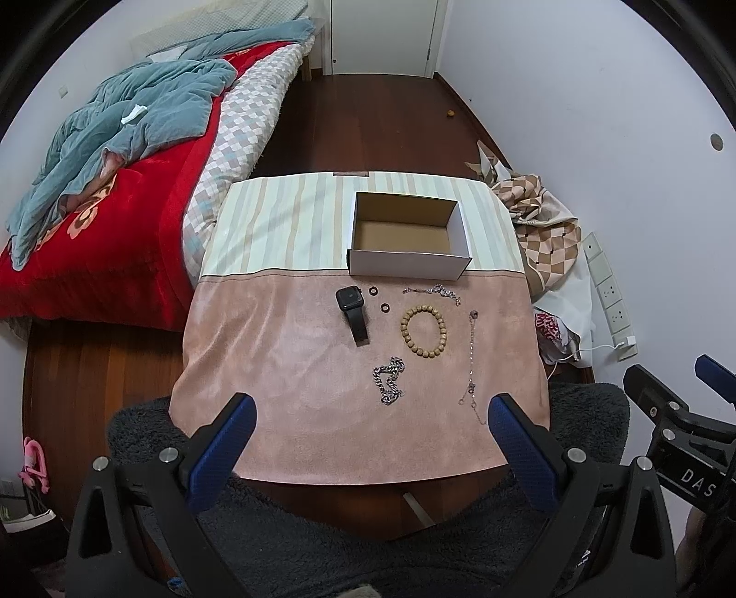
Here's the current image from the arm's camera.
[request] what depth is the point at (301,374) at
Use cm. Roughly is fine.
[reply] 37cm.
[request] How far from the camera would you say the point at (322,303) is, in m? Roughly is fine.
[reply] Its depth is about 0.42m.
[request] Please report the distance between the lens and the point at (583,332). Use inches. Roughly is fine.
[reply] 26in.
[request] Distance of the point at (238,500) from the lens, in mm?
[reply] 261mm.
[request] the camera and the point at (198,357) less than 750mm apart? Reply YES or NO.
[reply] YES.
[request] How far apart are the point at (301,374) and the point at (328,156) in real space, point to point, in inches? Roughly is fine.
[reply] The distance is about 47in.
